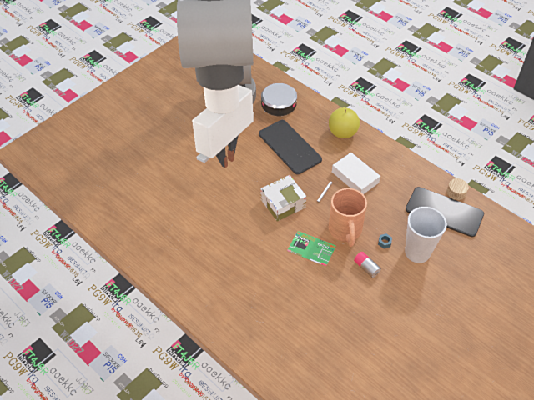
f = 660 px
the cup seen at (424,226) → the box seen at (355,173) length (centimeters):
20
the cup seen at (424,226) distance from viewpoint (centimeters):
130
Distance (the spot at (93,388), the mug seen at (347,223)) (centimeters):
116
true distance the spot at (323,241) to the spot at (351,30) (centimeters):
197
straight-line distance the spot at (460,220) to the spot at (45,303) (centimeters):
147
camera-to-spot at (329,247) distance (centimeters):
133
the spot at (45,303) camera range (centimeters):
222
